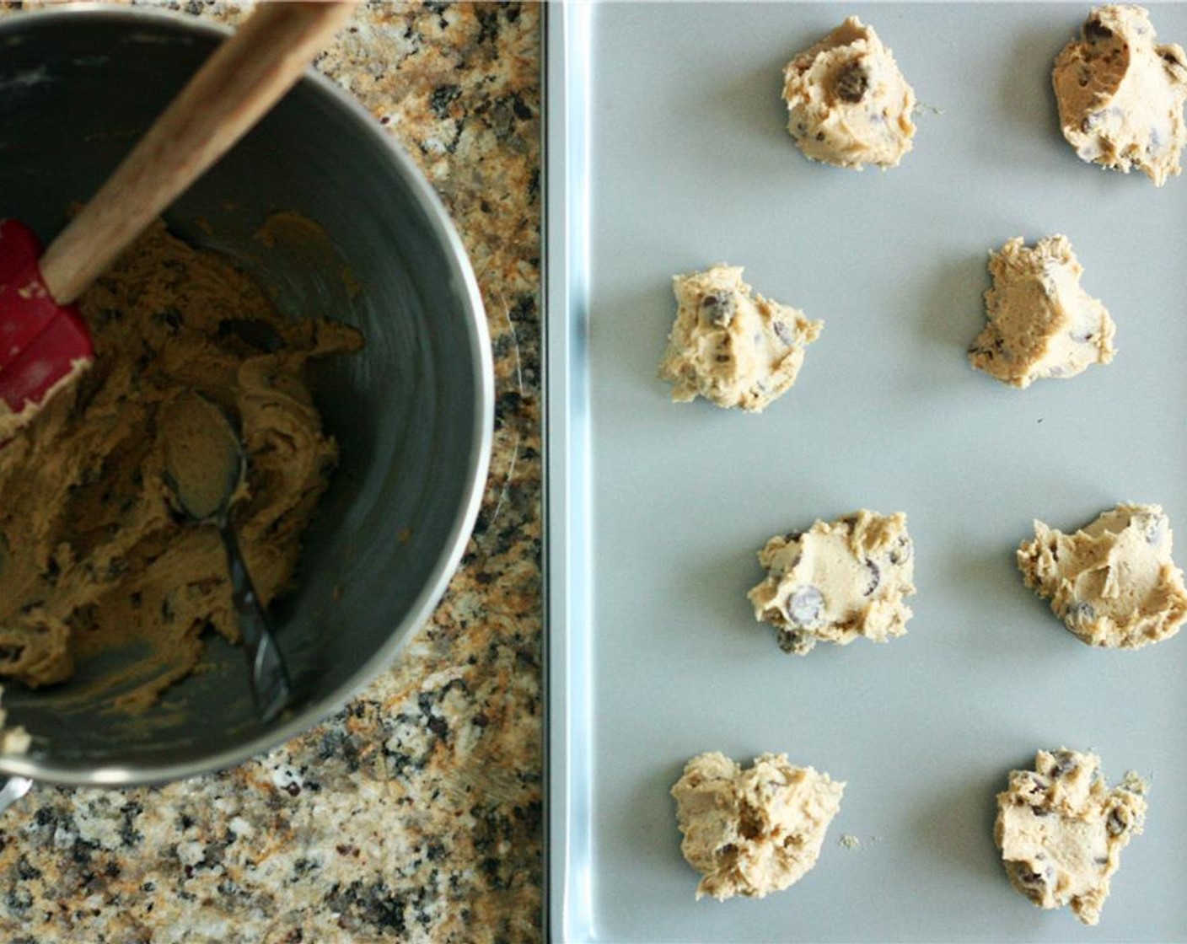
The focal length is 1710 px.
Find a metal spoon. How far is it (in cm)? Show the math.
Pixel: (212, 502)
Edges: (183, 394), (278, 714)
Size in pixels = √((278 − 183)² + (714 − 394)²) = 334 px
Real size ≈ 14.5 cm
Depth = focal length × real size ÷ size in pixels = 1710 × 14.5 ÷ 334 = 74.2 cm
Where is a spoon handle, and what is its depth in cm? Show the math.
Pixel: (256, 635)
Edges: (226, 523), (278, 714)
Size in pixels = √((278 − 226)² + (714 − 523)²) = 198 px
Real size ≈ 8.2 cm
Depth = focal length × real size ÷ size in pixels = 1710 × 8.2 ÷ 198 = 70.8 cm
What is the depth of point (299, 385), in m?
0.745
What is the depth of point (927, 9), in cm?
83.4
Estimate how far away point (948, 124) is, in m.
0.832
